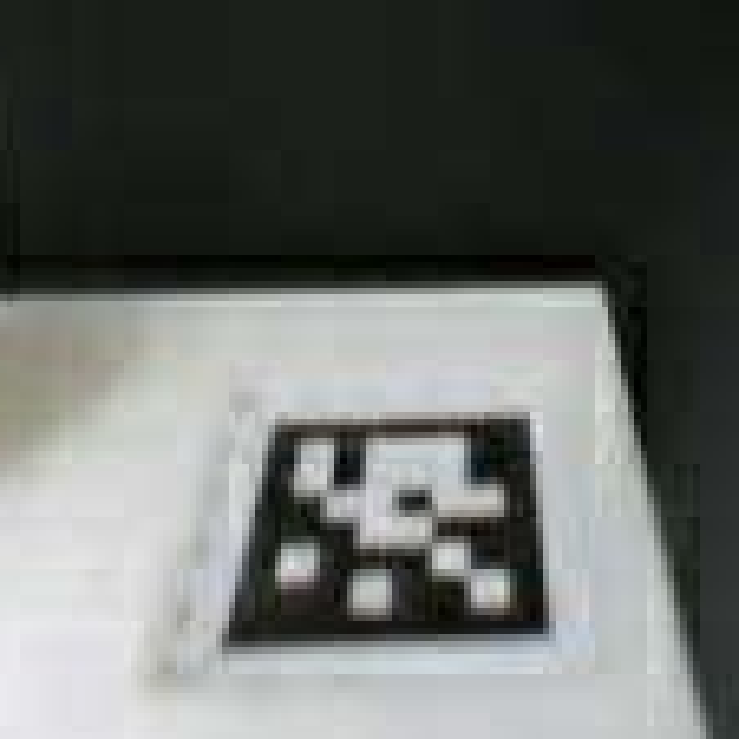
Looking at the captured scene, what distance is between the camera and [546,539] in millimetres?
65

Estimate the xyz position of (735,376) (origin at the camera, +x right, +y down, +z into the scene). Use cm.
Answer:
(3.6, 0.0, 9.8)

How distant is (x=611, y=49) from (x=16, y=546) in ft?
0.183

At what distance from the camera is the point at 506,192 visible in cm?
9.8

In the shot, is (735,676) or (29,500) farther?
(735,676)

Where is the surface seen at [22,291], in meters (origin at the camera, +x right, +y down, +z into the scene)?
(-0.034, -0.004, 0.107)

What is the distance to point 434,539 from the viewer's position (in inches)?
2.60

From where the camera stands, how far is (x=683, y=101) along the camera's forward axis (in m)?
0.094

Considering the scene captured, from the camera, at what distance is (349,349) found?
8.5 cm

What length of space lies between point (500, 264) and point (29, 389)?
42 mm

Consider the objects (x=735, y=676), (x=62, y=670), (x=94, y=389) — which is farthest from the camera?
(x=735, y=676)

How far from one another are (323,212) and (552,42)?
2.4 cm

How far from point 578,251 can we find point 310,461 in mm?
36

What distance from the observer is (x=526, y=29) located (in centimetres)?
9.5

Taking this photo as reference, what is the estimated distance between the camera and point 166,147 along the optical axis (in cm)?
10.2

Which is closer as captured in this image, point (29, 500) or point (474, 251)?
point (29, 500)

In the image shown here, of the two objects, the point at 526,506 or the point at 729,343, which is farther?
the point at 729,343

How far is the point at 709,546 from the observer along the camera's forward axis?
102 mm

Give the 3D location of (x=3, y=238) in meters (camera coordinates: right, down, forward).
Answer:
(-0.035, -0.007, 0.106)

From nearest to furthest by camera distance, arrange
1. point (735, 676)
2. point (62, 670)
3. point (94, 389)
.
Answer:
point (62, 670), point (94, 389), point (735, 676)

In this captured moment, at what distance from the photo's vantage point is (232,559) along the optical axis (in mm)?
66

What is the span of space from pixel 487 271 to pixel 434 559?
0.125 ft
